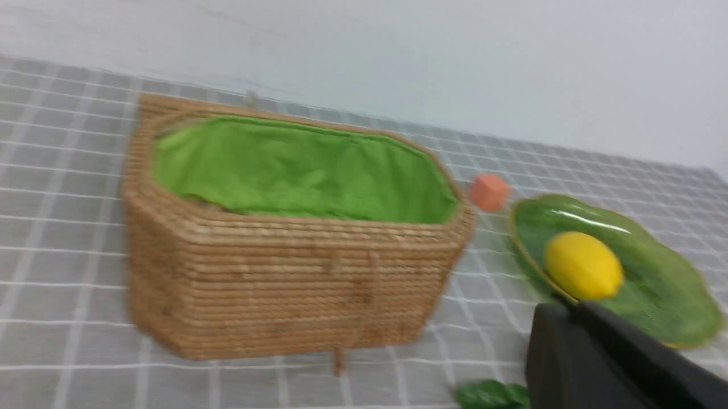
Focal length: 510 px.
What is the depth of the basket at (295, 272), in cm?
37.6
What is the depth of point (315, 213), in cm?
51.3
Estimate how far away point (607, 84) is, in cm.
85.8
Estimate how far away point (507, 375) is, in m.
0.471
